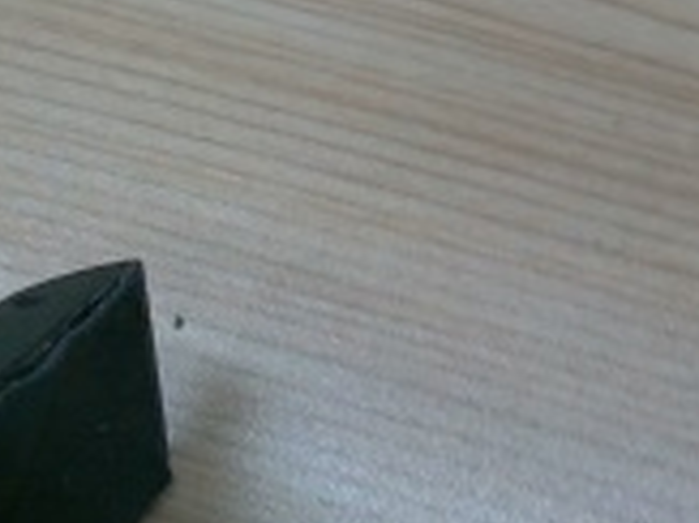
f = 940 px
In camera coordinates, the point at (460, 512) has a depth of 9.4 cm.
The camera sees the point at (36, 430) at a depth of 7.2 cm.
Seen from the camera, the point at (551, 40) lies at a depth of 11.7 cm.
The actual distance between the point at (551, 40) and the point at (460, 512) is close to 6.0 cm.
